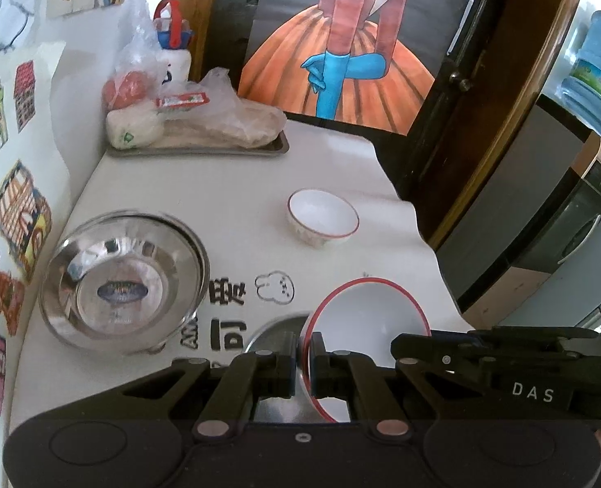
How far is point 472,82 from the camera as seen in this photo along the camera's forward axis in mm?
827

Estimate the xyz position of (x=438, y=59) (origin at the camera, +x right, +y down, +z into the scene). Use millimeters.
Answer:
(440, -606, 786)

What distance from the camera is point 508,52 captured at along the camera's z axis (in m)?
0.653

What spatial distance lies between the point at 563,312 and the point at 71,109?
4.372 feet

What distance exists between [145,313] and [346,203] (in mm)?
269

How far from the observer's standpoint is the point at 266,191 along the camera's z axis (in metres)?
0.419

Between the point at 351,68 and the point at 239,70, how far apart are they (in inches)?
12.66

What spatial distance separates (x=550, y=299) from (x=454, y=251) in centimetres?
41.9

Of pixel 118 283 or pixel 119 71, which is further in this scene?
pixel 119 71

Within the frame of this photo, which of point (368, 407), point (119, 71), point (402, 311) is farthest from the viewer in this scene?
point (119, 71)

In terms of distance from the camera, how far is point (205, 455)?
4.6 centimetres

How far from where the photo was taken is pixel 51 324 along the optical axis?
17.7cm

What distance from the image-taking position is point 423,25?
69.4 centimetres

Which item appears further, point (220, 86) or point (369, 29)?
point (369, 29)

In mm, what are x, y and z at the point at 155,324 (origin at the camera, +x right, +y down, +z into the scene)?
(-120, 64, 225)

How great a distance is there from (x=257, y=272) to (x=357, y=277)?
0.380ft

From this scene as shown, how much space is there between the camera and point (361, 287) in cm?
16.8

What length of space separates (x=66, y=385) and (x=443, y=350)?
0.918ft

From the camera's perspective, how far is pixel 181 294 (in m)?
0.249

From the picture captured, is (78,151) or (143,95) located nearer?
(78,151)

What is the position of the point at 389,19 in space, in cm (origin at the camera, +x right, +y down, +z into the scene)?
(25.1, -65.1, 67.5)

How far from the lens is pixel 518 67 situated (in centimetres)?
62.9

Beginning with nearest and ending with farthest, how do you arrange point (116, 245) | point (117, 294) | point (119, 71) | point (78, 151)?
point (117, 294)
point (116, 245)
point (78, 151)
point (119, 71)
